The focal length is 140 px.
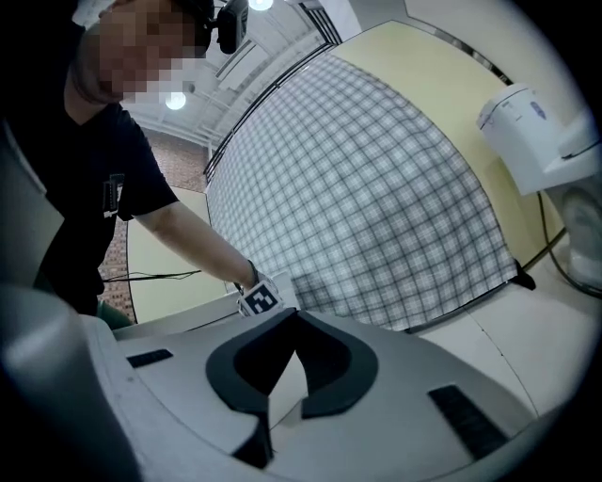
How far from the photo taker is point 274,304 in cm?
27.9

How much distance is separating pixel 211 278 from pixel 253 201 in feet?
2.881

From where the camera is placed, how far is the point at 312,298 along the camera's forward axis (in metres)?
0.677

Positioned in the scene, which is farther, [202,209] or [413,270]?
[202,209]

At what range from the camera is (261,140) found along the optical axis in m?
0.864

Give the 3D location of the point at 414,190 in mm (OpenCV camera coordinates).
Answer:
(438, -187, 449)

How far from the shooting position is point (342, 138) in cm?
59.1

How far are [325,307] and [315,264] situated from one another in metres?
0.219

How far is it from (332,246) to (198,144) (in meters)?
5.397

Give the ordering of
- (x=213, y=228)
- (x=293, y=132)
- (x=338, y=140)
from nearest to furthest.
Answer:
(x=338, y=140), (x=293, y=132), (x=213, y=228)

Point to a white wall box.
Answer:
[527,131]

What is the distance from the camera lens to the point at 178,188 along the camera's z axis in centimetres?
123.6

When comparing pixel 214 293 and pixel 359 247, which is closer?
pixel 359 247

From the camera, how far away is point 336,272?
61.6 centimetres

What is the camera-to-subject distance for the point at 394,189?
489mm

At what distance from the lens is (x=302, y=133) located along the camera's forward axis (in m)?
0.704

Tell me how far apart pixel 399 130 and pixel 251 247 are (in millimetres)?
1039

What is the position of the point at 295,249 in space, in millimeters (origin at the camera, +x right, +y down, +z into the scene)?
(-29, 52, 725)
